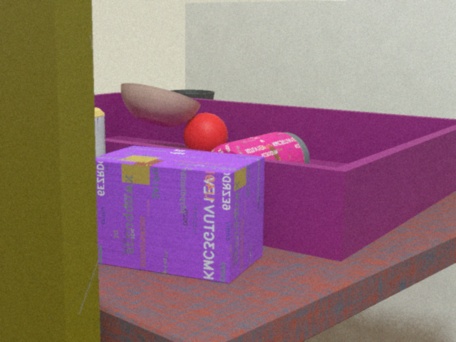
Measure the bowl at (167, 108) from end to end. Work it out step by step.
Real size ≈ 10.2 cm
Opposite edges: (121, 97), (193, 115)
Size in the image = √((193 − 121)² + (115 − 97)²) = 74 px
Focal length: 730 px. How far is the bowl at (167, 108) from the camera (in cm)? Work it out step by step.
Distance = focal length × real size ÷ size in the image = 730 × 10.2 ÷ 74 = 100.6 cm
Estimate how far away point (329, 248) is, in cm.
59.7
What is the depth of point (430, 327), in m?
1.385
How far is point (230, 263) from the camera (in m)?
0.537
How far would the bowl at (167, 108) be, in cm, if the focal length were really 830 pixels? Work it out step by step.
Distance = focal length × real size ÷ size in the image = 830 × 10.2 ÷ 74 = 114.4 cm
